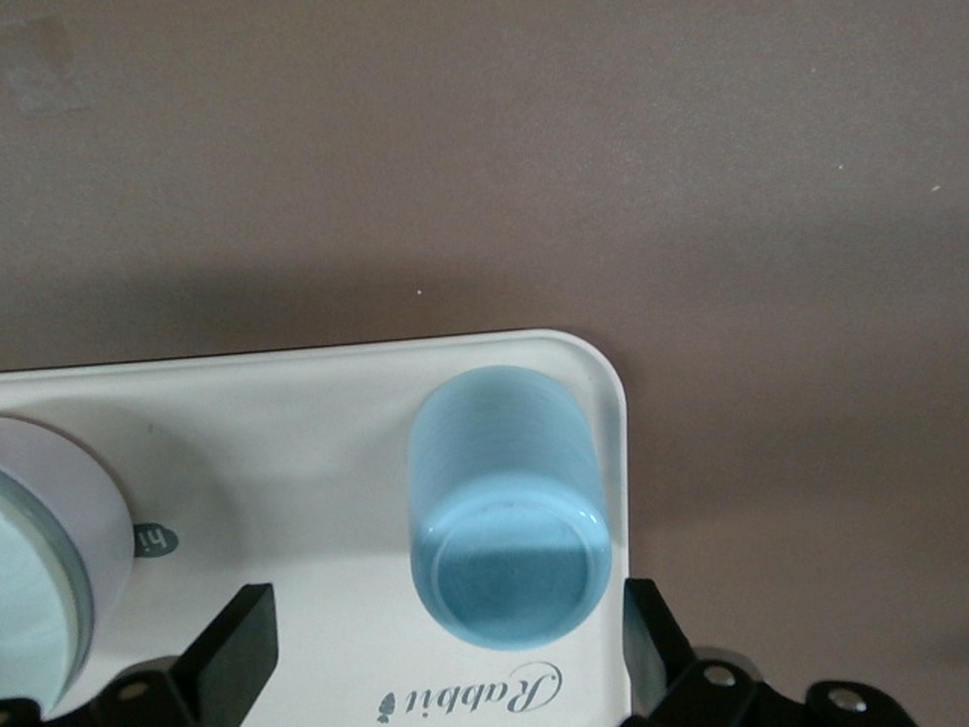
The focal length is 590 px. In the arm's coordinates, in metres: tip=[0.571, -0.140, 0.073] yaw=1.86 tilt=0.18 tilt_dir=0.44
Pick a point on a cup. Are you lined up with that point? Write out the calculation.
Cup: pixel (509, 526)
Spot straight below the gripper: (452, 592)
Gap right in the image ≈ 0.016 m
Gap up in the image ≈ 0.022 m
Image right, in the arm's axes = (cos(yaw), sin(yaw)) = (cos(1.86), sin(1.86)) = (-0.285, 0.958)
Image up, in the arm's axes = (-sin(yaw), cos(yaw)) = (-0.958, -0.285)
Move = gap right × image right + gap up × image up = 0.016 × (-0.285, 0.958) + 0.022 × (-0.958, -0.285) = (-0.026, 0.009) m
New position = tip + move = (0.571, -0.140) + (-0.026, 0.009) = (0.545, -0.131) m
Length of the move = √((-0.026)² + 0.009²) = 0.028 m
Lined up (within 0.02 m)? 0.028 ≥ 0.02, so no
